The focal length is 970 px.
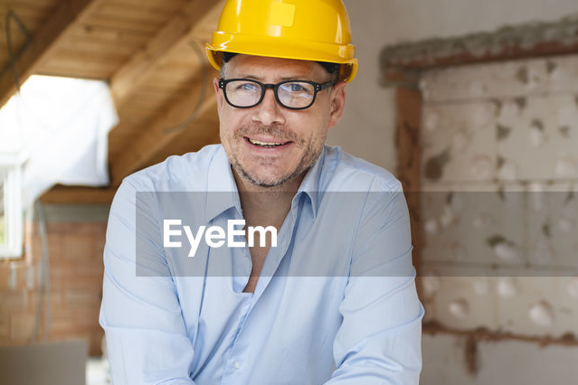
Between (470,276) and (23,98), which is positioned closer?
(470,276)

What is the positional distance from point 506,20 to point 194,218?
10.0ft

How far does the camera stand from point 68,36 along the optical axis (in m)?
5.85

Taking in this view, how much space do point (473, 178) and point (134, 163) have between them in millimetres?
3658

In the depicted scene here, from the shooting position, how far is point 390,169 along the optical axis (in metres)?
4.72

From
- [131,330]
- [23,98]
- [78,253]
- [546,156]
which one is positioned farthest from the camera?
[78,253]

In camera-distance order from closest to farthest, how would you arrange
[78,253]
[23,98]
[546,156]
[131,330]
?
[131,330]
[546,156]
[23,98]
[78,253]

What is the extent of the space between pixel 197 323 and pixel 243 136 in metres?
0.34

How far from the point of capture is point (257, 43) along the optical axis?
164 centimetres

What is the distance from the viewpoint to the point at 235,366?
1.69 meters

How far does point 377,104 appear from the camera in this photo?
4.87 meters

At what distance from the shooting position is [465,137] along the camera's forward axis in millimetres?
4713

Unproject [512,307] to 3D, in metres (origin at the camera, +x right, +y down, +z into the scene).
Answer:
(1.05, 0.54, 4.49)

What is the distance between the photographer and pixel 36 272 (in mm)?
7594

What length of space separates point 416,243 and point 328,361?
10.3 ft

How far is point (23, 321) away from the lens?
25.0ft

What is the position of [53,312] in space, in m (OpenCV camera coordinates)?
(-1.86, 0.95, 7.68)

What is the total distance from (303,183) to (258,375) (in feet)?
1.14

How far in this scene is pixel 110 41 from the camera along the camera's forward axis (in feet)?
20.7

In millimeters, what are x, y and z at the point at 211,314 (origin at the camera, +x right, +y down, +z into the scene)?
(-136, 215, 1691)

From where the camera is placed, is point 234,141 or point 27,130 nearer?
point 234,141

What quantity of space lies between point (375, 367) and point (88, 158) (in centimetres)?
564

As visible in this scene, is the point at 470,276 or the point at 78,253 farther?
the point at 78,253
